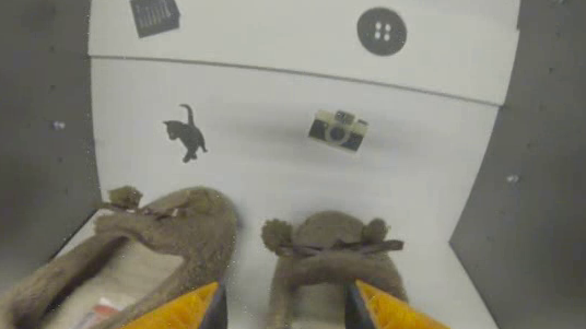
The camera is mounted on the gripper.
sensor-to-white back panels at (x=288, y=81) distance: 26.0 cm.
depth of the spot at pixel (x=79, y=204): 26.9 cm.
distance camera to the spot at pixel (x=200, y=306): 12.8 cm.
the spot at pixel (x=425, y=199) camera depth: 30.1 cm.
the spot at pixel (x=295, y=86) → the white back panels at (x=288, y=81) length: 0.7 cm.
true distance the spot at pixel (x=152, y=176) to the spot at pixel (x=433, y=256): 27.0 cm.
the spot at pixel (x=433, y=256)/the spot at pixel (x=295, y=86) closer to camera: The spot at pixel (x=295, y=86).
